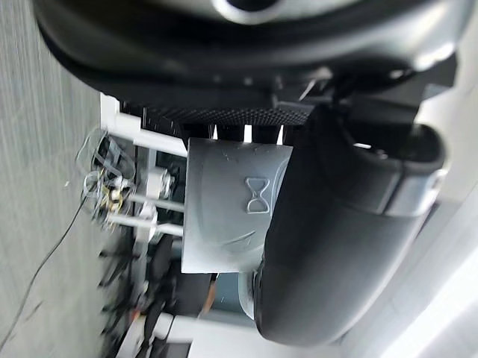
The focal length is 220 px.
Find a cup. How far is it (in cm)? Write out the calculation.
Location: (231, 201)
Edges: (231, 272), (240, 141)
Apparent span = sqrt((240 - 231)^2 + (272 - 141)^2) = 131 px
Actual span: about 6.1 cm
Distance = focal length * actual span / apparent span = 220 * 6.1 / 131 = 10.2 cm
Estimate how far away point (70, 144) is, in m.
1.255
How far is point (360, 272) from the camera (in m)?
0.057
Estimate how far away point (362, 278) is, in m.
0.058
